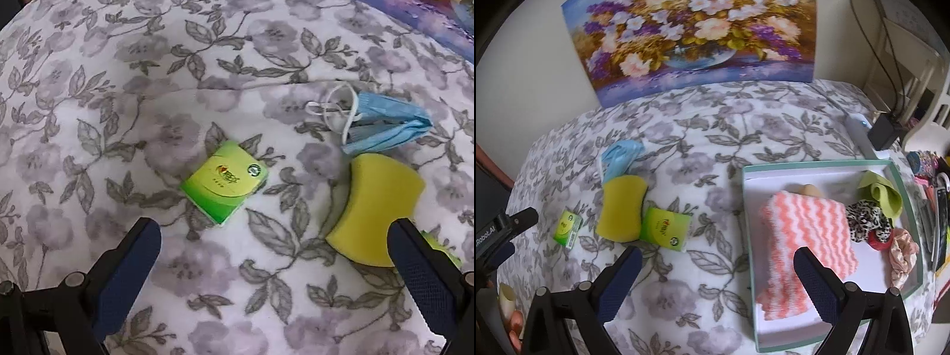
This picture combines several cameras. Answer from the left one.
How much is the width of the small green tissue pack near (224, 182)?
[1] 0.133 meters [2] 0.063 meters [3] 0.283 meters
2

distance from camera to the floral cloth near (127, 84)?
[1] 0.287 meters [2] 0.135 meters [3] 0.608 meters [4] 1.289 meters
1

